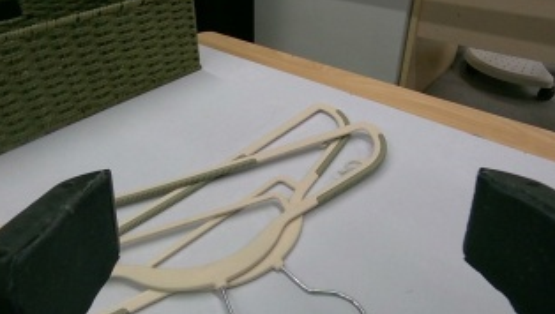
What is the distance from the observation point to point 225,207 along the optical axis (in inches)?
12.96

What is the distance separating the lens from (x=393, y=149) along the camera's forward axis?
39.9cm

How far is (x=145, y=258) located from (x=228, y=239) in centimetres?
6.6

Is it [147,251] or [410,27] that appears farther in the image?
[410,27]

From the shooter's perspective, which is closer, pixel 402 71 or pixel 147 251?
pixel 147 251

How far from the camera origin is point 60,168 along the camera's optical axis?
0.383 metres

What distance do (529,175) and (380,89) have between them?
0.763 ft

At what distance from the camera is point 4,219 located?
0.325 meters

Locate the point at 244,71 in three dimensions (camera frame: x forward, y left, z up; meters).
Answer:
(0.562, 0.049, 0.125)

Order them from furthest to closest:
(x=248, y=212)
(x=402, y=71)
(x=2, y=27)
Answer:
(x=402, y=71) > (x=2, y=27) > (x=248, y=212)

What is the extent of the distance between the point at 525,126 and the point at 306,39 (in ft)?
4.506

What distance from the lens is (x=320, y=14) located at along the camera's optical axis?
1631 mm

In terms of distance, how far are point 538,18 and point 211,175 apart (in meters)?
1.285

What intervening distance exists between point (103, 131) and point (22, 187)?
110 mm

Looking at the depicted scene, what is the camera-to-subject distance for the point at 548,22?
3.941ft

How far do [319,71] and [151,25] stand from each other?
10.10 inches

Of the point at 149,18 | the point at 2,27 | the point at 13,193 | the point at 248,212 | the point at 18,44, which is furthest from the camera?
the point at 2,27

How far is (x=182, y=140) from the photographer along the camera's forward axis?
0.421 metres

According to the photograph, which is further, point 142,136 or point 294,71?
point 294,71

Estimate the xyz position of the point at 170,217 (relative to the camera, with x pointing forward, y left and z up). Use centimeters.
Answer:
(32.6, 9.2, -5.3)

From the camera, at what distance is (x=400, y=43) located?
4.914 feet

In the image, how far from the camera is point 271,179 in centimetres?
36.2

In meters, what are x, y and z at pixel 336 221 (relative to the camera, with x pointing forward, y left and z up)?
(0.320, -0.048, -0.053)
